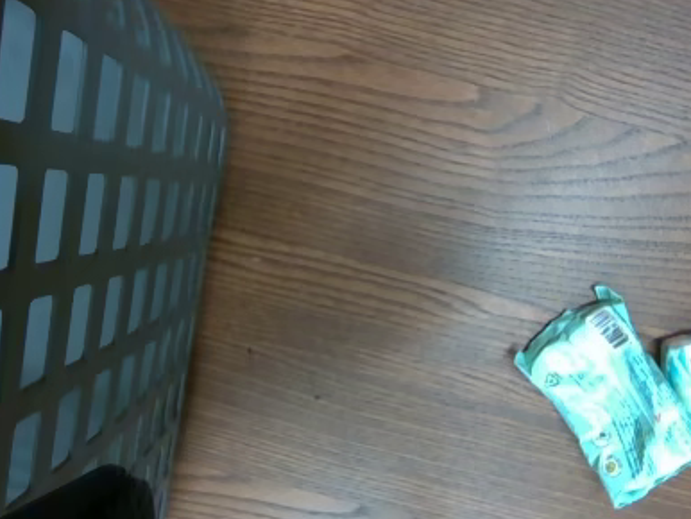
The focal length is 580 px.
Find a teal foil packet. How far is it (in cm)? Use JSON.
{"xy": [586, 364], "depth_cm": 35.7}
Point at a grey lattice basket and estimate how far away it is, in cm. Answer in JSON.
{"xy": [92, 133], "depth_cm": 17.2}
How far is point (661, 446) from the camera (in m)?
0.350
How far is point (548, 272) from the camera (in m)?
0.373
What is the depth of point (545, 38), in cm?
35.4
